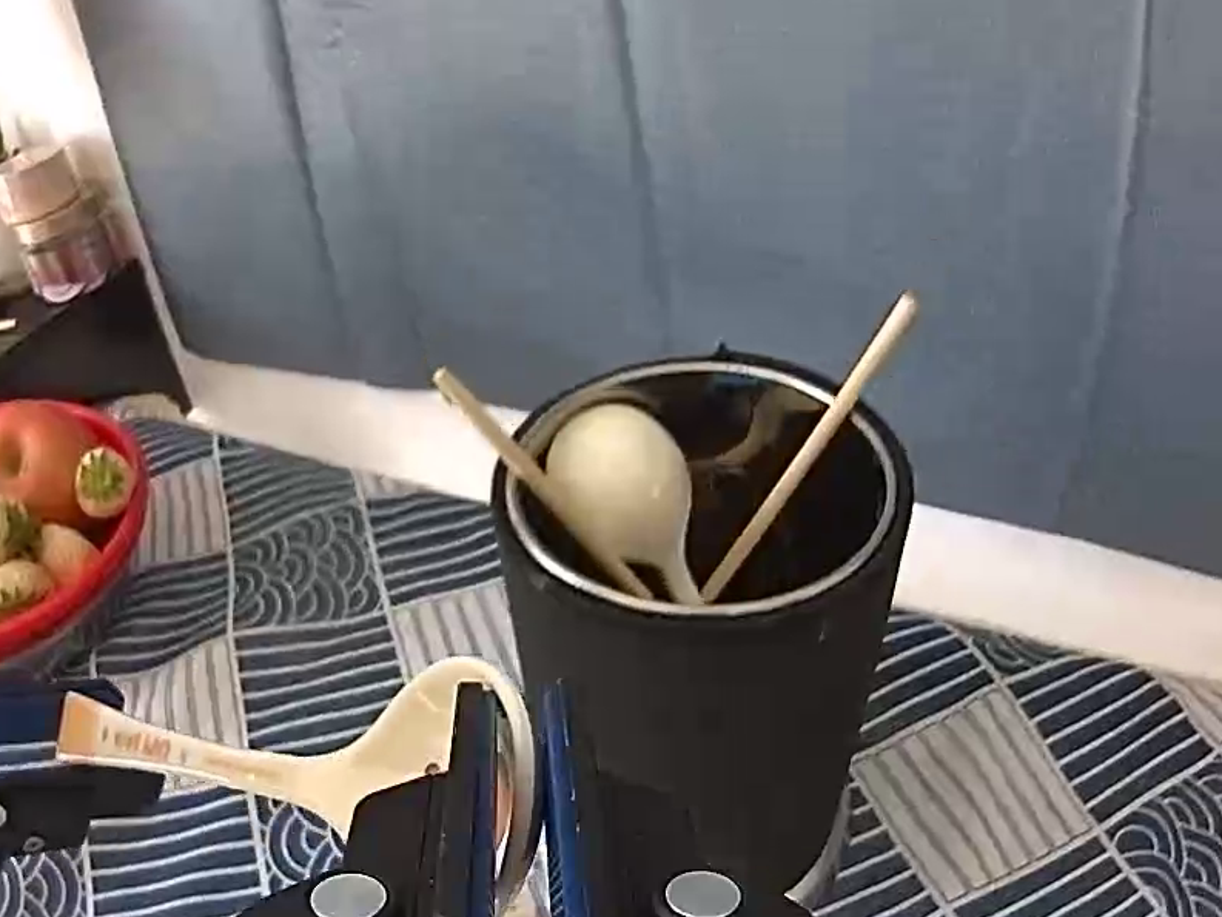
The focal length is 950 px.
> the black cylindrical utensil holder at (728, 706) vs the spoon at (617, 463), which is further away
The spoon.
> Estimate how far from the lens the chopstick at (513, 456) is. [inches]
9.3 in.
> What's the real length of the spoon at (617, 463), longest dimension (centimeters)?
5.7 cm.
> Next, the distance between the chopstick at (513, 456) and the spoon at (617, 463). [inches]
1.4 in.
